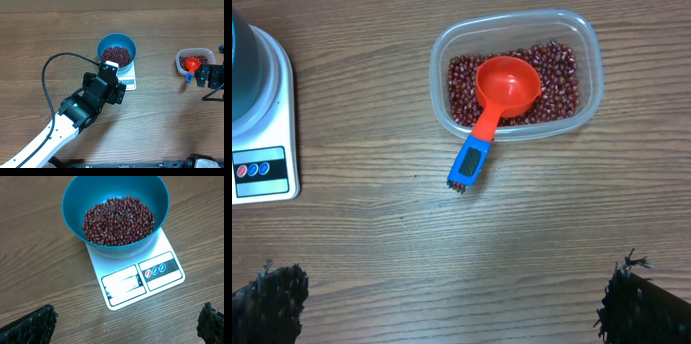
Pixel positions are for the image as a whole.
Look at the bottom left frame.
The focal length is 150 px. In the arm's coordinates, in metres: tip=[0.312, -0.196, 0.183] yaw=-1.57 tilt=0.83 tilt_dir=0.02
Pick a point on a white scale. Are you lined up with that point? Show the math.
White scale: at (138, 281)
Where the gripper would land, going straight down: (131, 317)
Offset right in the picture ≈ 0.014 m
Offset up in the picture ≈ 0.062 m
Picture right, in the arm's axes = (cos(yaw), sin(yaw)) = (cos(-1.57), sin(-1.57)) = (0.001, -1.000)
Picture up, in the arm's axes = (-sin(yaw), cos(yaw)) = (1.000, 0.001)
Move = offset right × picture right + offset up × picture up = 0.014 × (0.001, -1.000) + 0.062 × (1.000, 0.001) = (0.062, -0.014) m
Target = tip + move = (0.312, -0.196) + (0.062, -0.014) = (0.374, -0.210) m
Length of the move = √(0.062² + (-0.014)²) = 0.064 m
Lined up (within 0.02 m)? 0.064 ≥ 0.02, so no
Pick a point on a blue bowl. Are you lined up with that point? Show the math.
Blue bowl: at (115, 197)
Where the gripper would land, going straight down: (131, 317)
Offset right in the picture ≈ -0.032 m
Offset up in the picture ≈ 0.229 m
Picture right, in the arm's axes = (cos(yaw), sin(yaw)) = (cos(-1.57), sin(-1.57)) = (0.001, -1.000)
Picture up, in the arm's axes = (-sin(yaw), cos(yaw)) = (1.000, 0.001)
Move = offset right × picture right + offset up × picture up = -0.032 × (0.001, -1.000) + 0.229 × (1.000, 0.001) = (0.229, 0.032) m
Target = tip + move = (0.312, -0.196) + (0.229, 0.032) = (0.541, -0.164) m
Length of the move = √(0.229² + 0.032²) = 0.231 m
Lined up (within 0.02 m)? 0.231 ≥ 0.02, so no
